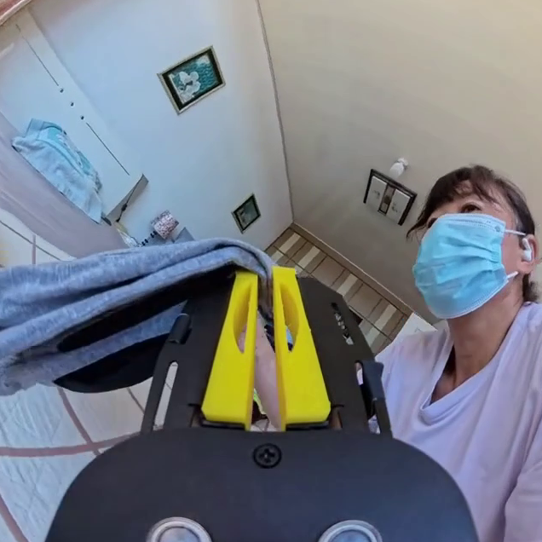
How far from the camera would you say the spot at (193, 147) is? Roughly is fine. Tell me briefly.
Roughly 2.2 m.

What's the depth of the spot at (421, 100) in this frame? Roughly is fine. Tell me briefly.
Its depth is about 1.4 m.

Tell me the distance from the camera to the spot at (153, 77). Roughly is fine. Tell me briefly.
It's about 1.4 m away.

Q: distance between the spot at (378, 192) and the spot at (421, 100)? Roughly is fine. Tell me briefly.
That's roughly 1.2 m.

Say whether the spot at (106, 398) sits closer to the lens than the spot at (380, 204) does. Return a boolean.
true

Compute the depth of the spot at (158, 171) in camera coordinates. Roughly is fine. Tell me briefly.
Estimated at 2.1 m.

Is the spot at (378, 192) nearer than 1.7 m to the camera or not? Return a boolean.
false

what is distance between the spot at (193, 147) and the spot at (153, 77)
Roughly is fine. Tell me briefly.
0.9 m or so.

